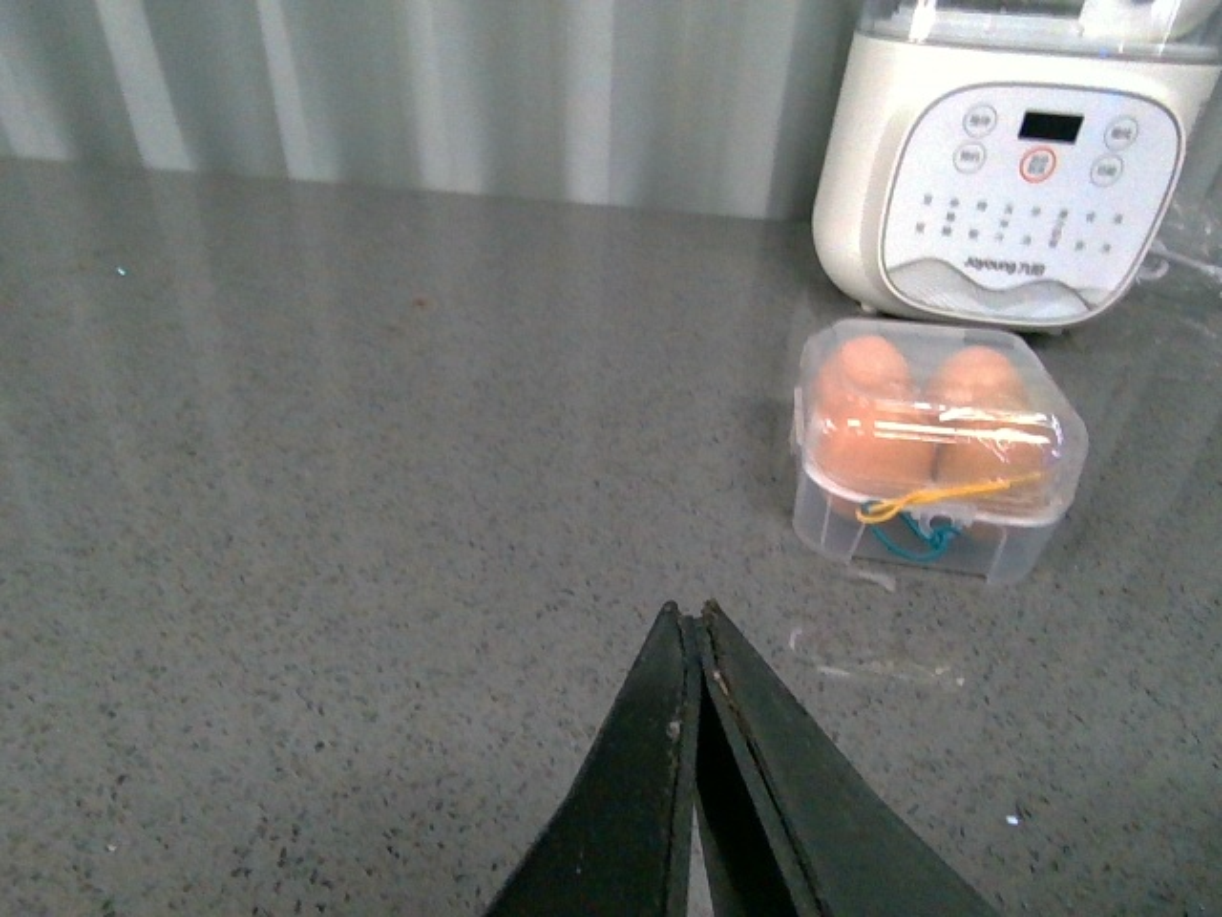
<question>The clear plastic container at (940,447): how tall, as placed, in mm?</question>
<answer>67 mm</answer>
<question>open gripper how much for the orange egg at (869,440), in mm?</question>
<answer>40 mm</answer>
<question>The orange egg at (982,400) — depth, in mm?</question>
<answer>281 mm</answer>
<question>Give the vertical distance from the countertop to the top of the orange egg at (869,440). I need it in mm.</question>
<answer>63 mm</answer>
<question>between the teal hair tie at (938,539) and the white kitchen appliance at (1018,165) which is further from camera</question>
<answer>the white kitchen appliance</answer>
